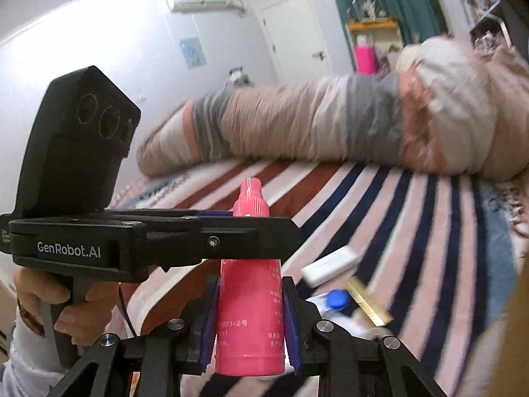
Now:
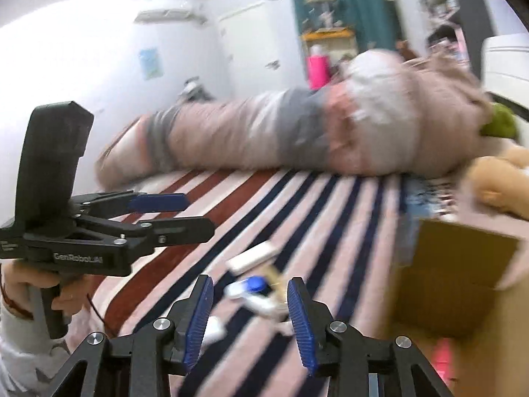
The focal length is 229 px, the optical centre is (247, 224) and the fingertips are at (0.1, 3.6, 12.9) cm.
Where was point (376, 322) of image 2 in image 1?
[466, 348]
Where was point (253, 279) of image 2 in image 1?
[334, 294]
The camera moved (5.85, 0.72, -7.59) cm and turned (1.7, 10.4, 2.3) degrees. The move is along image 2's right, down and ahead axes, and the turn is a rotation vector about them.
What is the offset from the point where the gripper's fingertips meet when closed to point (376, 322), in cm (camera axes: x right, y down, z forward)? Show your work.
Match in image 1: (466, 348)
Lens distortion: too large to triangulate
Depth ≈ 25.8 cm
Right of the camera ≈ 17.9 cm
Down from the camera ≈ 13.6 cm
Offset = (right, down, depth) - fingertips = (17.9, 13.6, 25.8) - (0.1, 3.6, 12.9) = (17.8, 10.0, 12.9) cm
Between the fingers? no
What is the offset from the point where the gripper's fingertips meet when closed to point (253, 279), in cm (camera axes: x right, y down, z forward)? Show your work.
Match in image 1: (334, 294)
Lens distortion: too large to triangulate
Depth ≈ 36.4 cm
Right of the camera ≈ 1.0 cm
Down from the camera ≈ 9.0 cm
Offset = (right, down, depth) - fingertips = (1.0, 9.0, 36.4) - (0.1, 3.6, 12.9) = (0.9, 5.4, 23.5) cm
Between the fingers? no
